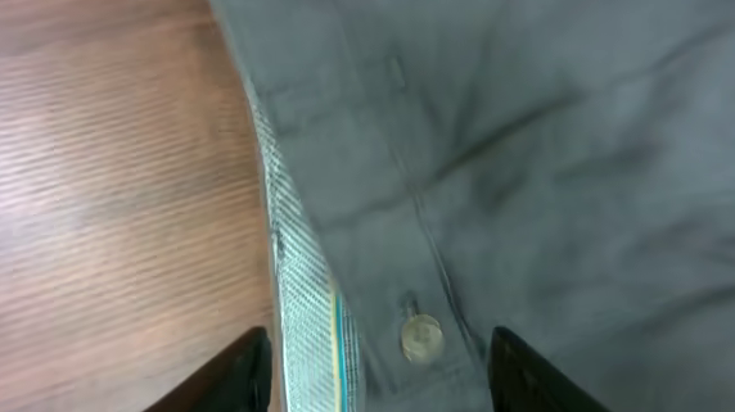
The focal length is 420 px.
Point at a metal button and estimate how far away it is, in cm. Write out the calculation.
Location: (420, 340)
Edges: (422, 315), (422, 363)
Apparent span = 363 - 315 = 48 px
True span ≈ 1.9 cm
Depth = focal length × true span / apparent span = 420 × 1.9 / 48 = 16.6 cm
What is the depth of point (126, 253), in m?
0.132
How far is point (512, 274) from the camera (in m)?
0.171
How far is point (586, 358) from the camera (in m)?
0.187
